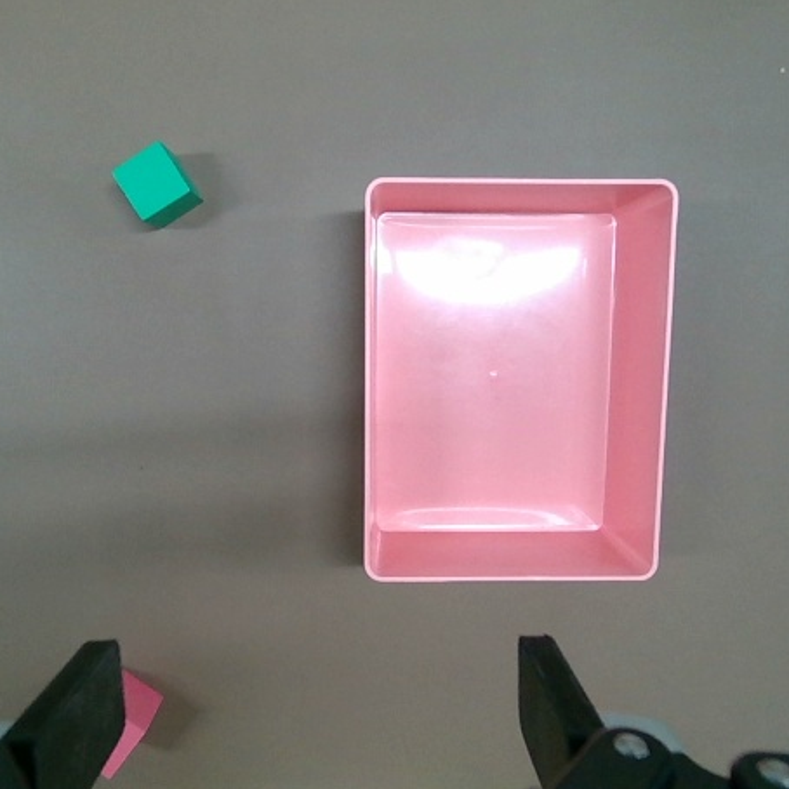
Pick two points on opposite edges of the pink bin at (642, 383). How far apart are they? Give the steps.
True span ≈ 32.8 cm
Edge pixels: (519, 580), (521, 182)
Span in pixels = √((521 − 519)² + (580 − 182)²) = 398 px
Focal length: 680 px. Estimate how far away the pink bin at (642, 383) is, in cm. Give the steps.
Distance from the camera = focal length × true span ÷ span in pixels = 680 × 32.8 ÷ 398 = 56.0 cm
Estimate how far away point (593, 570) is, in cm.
56.8
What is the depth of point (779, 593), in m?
0.658
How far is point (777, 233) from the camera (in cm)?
61.2
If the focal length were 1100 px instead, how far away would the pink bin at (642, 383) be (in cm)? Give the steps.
Distance from the camera = focal length × true span ÷ span in pixels = 1100 × 32.8 ÷ 398 = 90.7 cm
